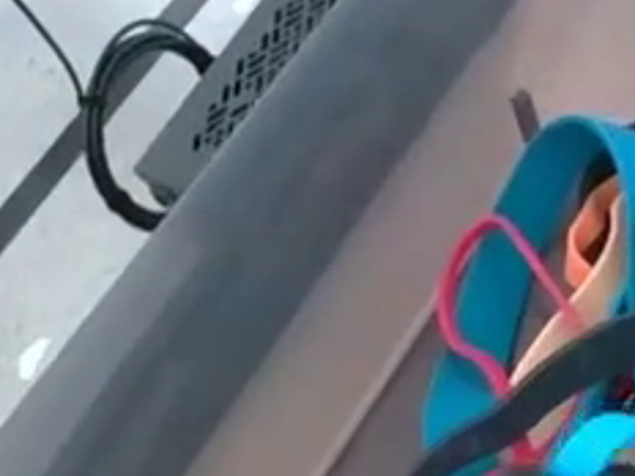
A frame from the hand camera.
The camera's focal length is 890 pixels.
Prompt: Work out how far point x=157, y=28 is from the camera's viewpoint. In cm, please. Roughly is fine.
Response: approximately 128 cm

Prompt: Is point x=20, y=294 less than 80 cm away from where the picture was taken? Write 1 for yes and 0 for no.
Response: 0

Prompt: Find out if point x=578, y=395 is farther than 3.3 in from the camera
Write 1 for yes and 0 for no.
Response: 1

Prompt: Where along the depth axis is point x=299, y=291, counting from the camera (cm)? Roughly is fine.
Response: approximately 20 cm

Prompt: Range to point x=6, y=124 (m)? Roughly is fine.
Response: approximately 1.72 m

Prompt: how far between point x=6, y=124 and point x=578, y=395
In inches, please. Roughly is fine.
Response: approximately 66 in

